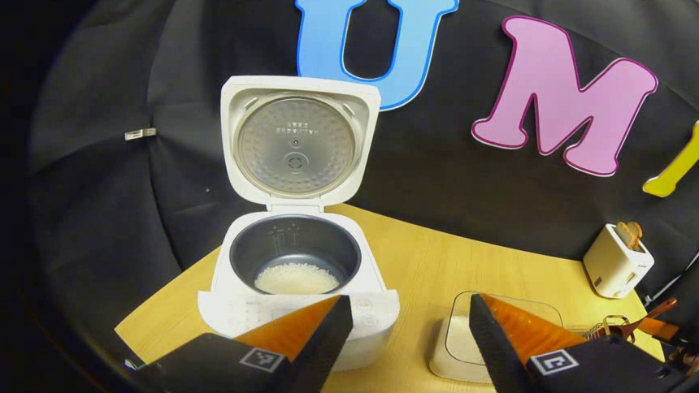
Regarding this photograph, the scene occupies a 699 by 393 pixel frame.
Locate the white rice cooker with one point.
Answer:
[297,291]

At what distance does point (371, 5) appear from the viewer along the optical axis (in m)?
0.37

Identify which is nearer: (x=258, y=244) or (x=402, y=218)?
(x=258, y=244)

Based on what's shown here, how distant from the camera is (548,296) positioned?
454mm

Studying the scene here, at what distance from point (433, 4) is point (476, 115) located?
0.863 ft

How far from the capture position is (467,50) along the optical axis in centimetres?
36.0

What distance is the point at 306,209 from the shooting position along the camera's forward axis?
487 millimetres

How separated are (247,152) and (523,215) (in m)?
0.62

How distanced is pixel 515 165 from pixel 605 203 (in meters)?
0.28

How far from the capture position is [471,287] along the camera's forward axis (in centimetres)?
50.9

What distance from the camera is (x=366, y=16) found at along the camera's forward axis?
0.39 m

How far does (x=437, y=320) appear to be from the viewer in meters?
0.43

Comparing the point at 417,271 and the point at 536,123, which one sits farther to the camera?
the point at 417,271

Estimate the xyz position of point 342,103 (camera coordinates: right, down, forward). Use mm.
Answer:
(-16, -157, 369)

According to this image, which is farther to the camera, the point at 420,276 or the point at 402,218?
the point at 402,218

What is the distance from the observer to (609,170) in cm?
34.8

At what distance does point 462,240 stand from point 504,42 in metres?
0.58

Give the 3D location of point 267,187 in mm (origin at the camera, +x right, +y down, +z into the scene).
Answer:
(-148, -16, 454)
